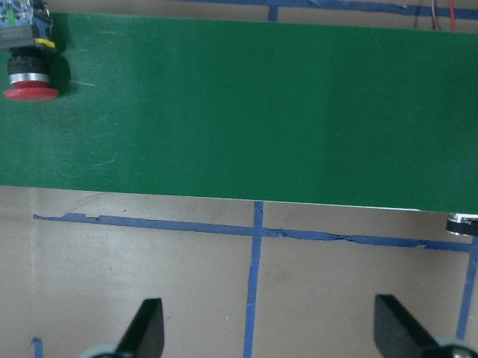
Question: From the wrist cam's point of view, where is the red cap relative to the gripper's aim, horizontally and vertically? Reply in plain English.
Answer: 18.8 cm to the left and 11.9 cm up in the tool frame.

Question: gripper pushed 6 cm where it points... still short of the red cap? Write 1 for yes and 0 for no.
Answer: 1

